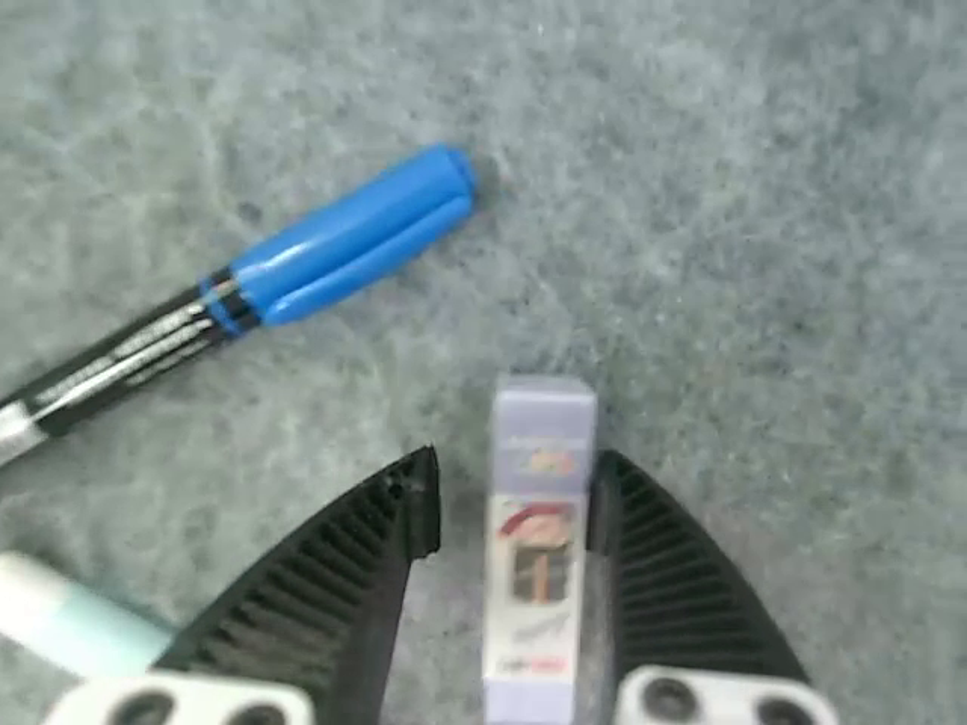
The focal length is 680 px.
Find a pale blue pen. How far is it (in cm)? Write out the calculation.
Pixel: (61, 610)
Opposite edges: (51, 662), (89, 590)
Size in the image = √((89 − 51)² + (662 − 590)²) = 81 px
Real size ≈ 1.5 cm
Distance from the camera = focal length × real size / size in the image = 680 × 1.5 / 81 = 12.6 cm
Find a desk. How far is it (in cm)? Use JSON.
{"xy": [757, 197], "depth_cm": 12.5}
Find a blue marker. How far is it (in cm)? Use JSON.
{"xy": [228, 302], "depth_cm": 11.3}
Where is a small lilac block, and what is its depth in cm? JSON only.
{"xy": [540, 542], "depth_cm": 12.1}
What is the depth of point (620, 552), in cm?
10.2
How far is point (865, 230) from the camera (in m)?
0.127
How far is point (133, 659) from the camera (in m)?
0.125
